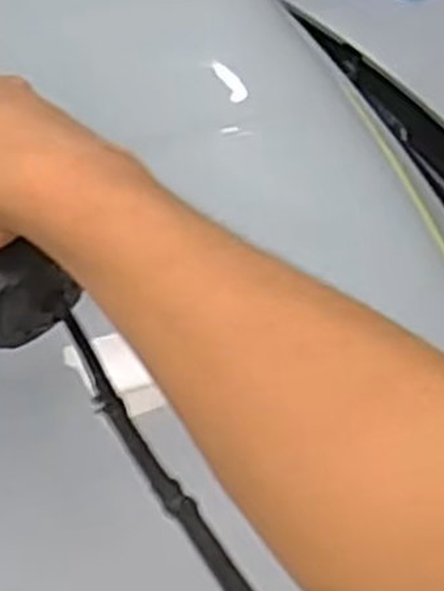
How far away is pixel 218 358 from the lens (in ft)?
0.86

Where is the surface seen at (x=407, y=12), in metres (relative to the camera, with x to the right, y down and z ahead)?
(0.295, -0.445, 1.452)

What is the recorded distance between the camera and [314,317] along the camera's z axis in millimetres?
257

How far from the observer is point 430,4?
1440mm

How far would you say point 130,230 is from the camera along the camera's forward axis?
0.945 ft

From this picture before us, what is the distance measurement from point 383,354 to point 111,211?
10.3 centimetres

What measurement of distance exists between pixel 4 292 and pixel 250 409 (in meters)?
0.15

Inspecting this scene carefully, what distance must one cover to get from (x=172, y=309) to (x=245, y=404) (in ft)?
0.13

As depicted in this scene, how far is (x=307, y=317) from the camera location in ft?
0.84

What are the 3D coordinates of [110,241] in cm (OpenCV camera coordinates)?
(-3.6, -1.7, 29.0)

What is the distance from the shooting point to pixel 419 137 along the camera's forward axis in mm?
1290

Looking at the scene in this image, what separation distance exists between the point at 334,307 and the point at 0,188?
0.414 ft

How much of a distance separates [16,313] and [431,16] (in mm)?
1228

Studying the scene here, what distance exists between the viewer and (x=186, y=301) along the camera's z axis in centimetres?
27.2

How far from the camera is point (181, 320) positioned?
0.892 ft

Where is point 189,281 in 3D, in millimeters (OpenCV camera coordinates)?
(-10, -4, 274)

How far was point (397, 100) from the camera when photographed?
1314mm
